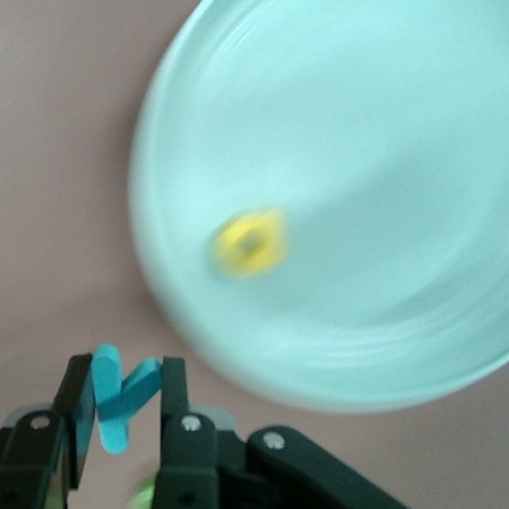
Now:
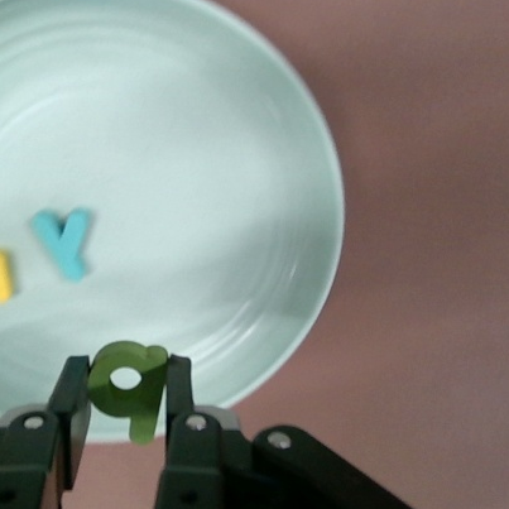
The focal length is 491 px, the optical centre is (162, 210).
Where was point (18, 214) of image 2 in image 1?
[276, 177]
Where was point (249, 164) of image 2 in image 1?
out of view
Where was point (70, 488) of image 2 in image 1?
on the gripper
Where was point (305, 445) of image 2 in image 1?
on the gripper
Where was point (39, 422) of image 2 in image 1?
on the gripper
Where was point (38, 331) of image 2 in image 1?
[296, 304]
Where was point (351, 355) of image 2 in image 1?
out of view
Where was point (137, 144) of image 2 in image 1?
[395, 86]
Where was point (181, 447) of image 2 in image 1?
on the gripper
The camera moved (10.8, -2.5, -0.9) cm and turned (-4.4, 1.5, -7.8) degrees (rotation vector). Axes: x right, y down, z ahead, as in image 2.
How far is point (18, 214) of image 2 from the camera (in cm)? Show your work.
In image 1: (276, 177)
Lens distortion: small
Corrected for the turn = (276, 177) rotated by (4.4, -1.5, 7.8) degrees = (269, 154)
Parallax in x = 269 − 18 = 251 px
Pixels from centre = 269 − 162 = 107 px
Depth = (focal length × move right − pixels from centre × move ahead) / parallax = (491 × 10.8 − 107 × (-0.9)) / 251 = (5302.8 − (-96.3)) / 251 = 5399.1 / 251 = 21.5 cm
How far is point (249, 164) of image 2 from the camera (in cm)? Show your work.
In image 1: out of view, so can't triangulate
Estimated depth ≈ 20.9 cm
